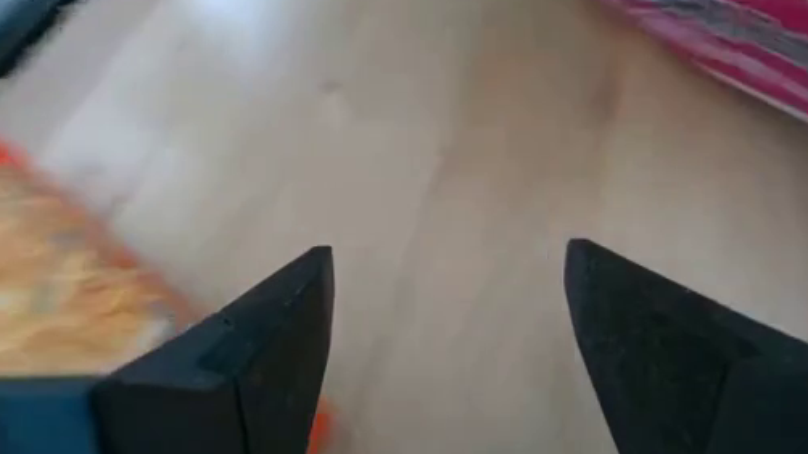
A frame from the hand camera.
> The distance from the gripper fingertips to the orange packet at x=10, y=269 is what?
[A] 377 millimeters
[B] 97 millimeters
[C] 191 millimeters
B
